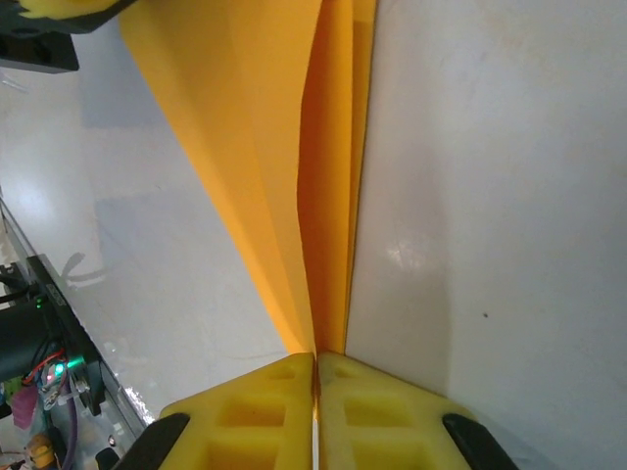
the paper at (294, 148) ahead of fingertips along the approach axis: 0.012 m
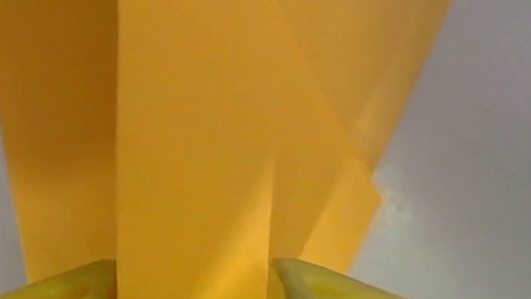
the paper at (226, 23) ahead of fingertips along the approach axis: 0.040 m
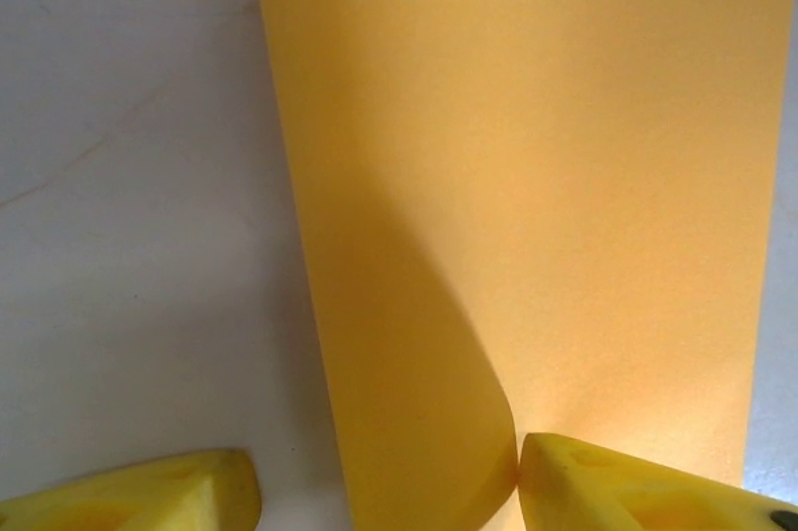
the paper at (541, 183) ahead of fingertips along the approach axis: 0.011 m
